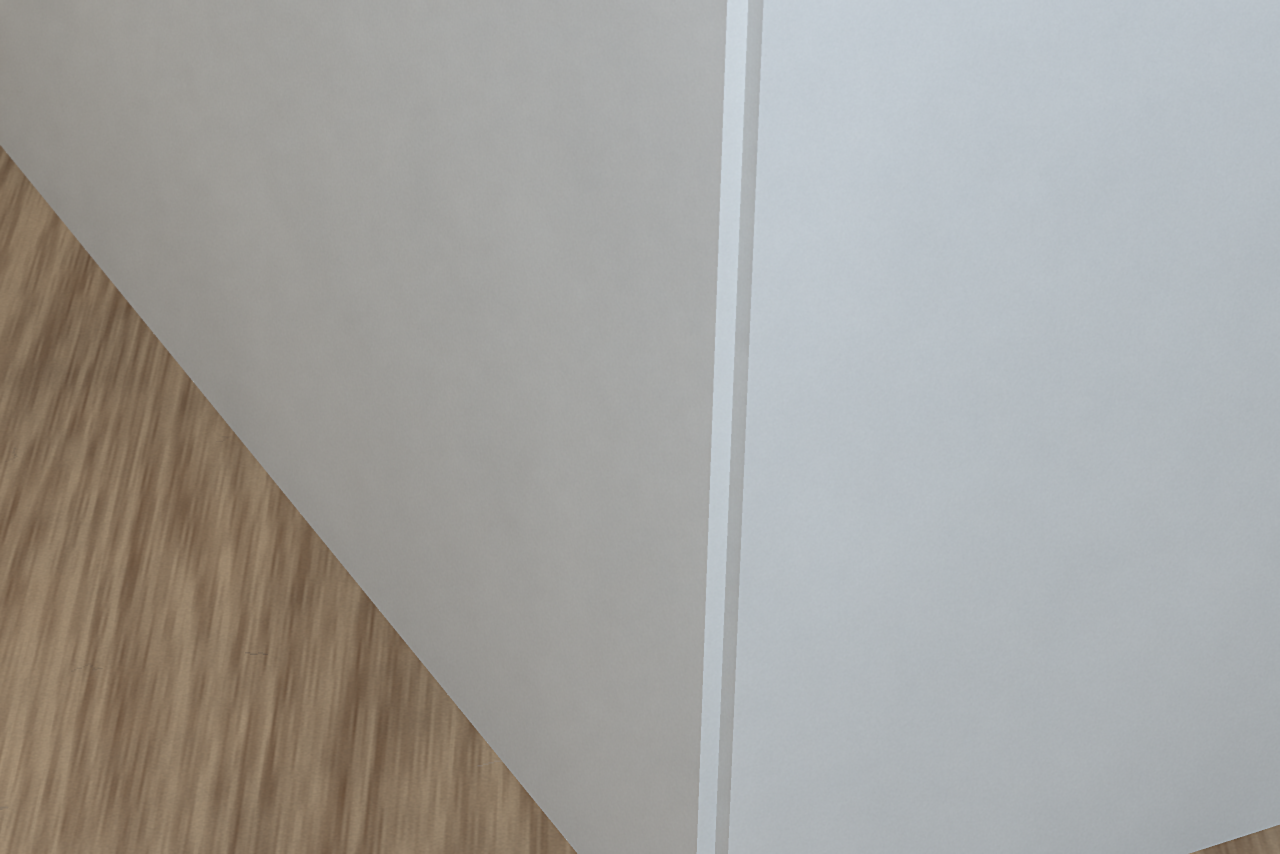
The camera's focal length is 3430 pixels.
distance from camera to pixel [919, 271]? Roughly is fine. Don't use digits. fifty-three centimetres
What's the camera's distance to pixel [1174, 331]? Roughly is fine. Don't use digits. fifty-seven centimetres
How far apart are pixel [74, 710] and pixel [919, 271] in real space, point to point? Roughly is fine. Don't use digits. twenty-one centimetres
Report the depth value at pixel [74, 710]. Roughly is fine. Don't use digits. sixty-six centimetres
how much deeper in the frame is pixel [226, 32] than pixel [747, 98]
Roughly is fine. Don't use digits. nineteen centimetres
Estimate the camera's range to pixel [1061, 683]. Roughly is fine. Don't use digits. fifty-nine centimetres
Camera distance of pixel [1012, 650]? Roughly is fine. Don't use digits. fifty-eight centimetres
